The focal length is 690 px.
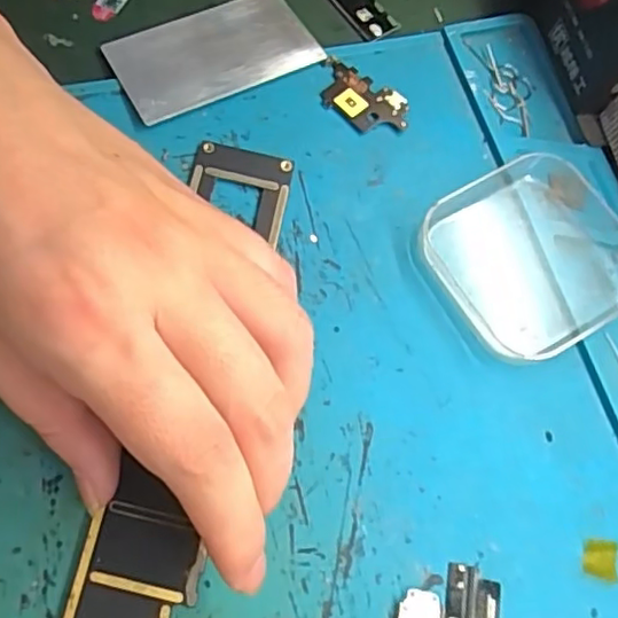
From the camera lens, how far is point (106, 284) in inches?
6.10

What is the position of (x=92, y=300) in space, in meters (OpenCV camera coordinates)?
(-0.049, -0.002, 0.153)

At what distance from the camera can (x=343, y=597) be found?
0.213 meters

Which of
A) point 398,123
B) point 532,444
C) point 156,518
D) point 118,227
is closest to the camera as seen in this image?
point 118,227

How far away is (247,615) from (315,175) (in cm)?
14.6

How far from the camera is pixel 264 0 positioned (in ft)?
0.903

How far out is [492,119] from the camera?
0.271 m

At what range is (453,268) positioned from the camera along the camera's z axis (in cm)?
24.9

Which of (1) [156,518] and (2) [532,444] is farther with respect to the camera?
(2) [532,444]

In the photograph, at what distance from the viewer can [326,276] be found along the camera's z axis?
242 millimetres

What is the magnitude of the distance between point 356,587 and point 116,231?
127 millimetres

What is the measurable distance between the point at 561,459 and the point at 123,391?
0.149 metres

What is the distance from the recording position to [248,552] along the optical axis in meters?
0.178

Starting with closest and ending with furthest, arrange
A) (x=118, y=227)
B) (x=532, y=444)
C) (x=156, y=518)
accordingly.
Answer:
(x=118, y=227) → (x=156, y=518) → (x=532, y=444)

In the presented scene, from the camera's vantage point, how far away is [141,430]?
15.8 cm

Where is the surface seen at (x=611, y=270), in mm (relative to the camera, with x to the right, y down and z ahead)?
(106, -15, 256)

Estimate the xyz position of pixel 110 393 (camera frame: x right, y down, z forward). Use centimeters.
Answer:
(-4.5, 1.9, 15.4)

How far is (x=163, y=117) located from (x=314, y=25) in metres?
0.079

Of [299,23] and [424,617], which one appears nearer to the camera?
[424,617]

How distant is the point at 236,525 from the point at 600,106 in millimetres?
202

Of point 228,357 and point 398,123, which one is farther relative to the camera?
point 398,123

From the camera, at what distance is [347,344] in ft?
0.776

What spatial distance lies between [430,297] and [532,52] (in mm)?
118
